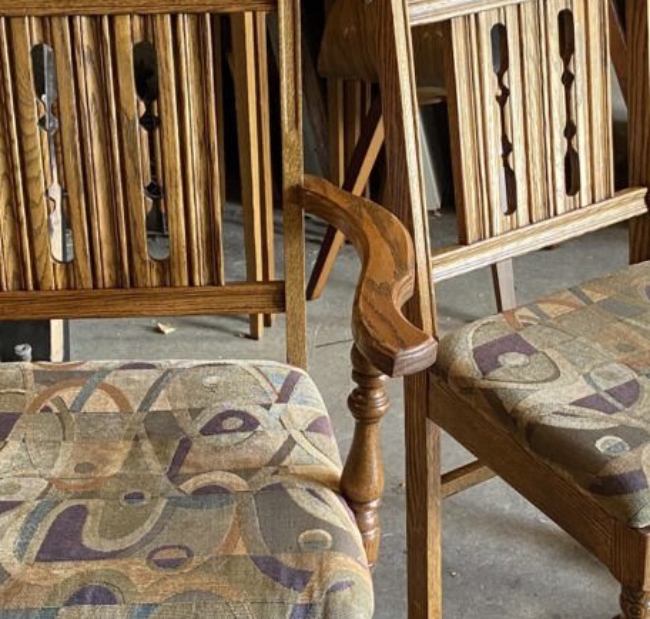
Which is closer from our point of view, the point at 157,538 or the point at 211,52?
the point at 157,538

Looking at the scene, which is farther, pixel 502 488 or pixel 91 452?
pixel 502 488

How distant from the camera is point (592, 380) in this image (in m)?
1.67

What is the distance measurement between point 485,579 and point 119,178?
3.10 feet

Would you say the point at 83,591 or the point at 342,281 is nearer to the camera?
the point at 83,591

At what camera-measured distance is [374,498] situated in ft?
4.88

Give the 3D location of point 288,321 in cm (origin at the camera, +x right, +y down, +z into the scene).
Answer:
(-5, 2, 176)

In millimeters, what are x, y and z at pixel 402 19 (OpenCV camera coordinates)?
(94, -350, 1693)

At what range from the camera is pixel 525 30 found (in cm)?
185

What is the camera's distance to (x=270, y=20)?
13.2 feet

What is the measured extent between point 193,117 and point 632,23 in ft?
2.14

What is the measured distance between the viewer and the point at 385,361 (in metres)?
1.32

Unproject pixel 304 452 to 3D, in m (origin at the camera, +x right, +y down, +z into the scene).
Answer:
(-0.02, 0.16, 1.53)

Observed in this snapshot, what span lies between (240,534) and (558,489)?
1.34ft

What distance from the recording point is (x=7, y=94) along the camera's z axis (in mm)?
1740

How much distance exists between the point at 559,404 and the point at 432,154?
7.57 feet

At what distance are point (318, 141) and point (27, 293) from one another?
7.00ft

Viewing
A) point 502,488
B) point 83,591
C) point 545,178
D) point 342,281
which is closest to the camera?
point 83,591

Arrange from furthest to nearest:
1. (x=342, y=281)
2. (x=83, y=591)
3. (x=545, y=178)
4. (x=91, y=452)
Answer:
1. (x=342, y=281)
2. (x=545, y=178)
3. (x=91, y=452)
4. (x=83, y=591)

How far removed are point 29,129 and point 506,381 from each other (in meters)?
0.68

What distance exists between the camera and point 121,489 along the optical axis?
4.79ft

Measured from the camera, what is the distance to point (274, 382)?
66.9 inches

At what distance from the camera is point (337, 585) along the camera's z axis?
1303mm
